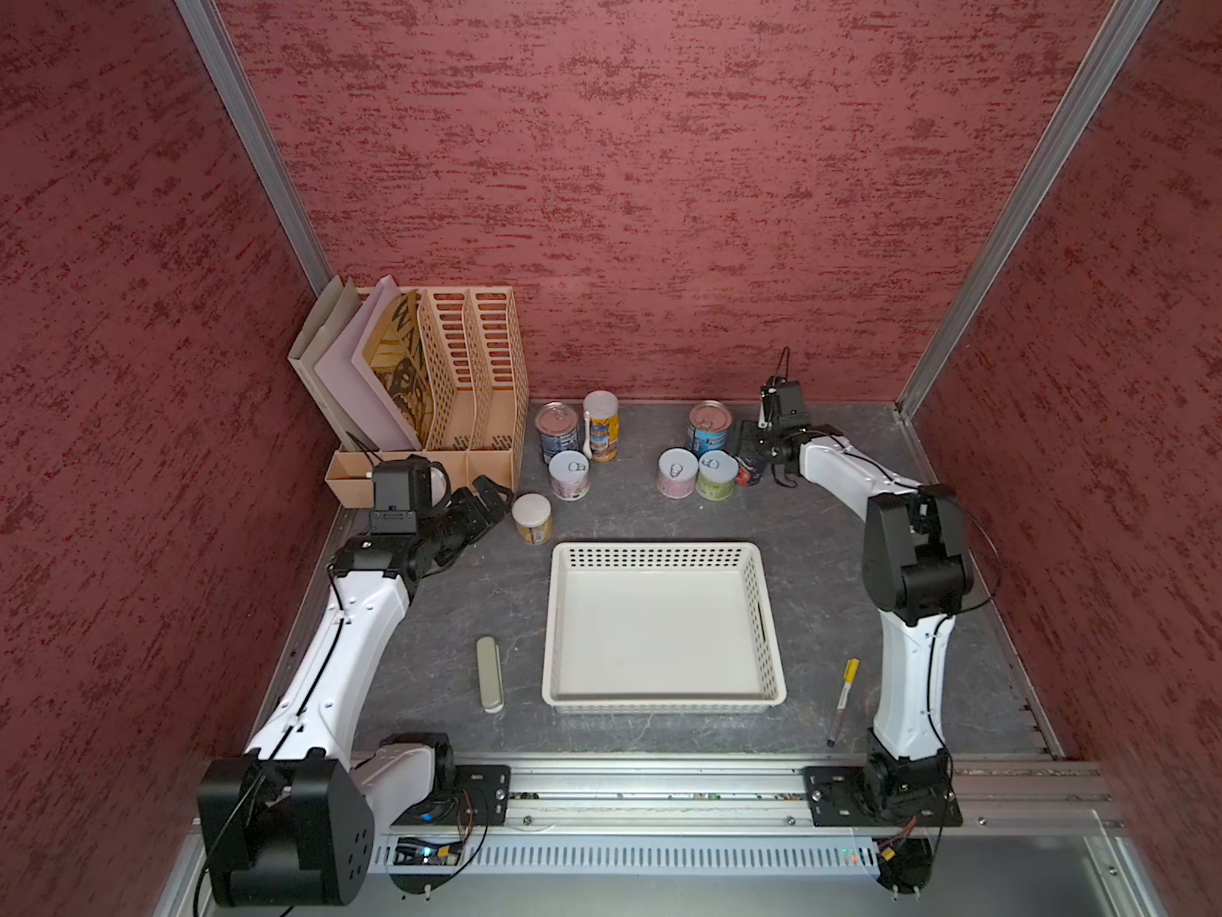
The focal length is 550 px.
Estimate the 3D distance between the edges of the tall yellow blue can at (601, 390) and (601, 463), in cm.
15.2
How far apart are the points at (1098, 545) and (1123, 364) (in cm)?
25.2
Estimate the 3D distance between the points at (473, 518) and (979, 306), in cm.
99.0
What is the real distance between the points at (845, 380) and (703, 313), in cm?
38.1
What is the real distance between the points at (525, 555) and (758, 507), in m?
0.46
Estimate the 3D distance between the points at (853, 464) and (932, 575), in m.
0.16
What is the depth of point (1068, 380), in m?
0.84
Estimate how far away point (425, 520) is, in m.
0.68
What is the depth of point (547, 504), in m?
0.97
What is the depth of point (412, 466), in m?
0.63
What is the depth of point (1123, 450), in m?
0.74
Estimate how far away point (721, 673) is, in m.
0.86
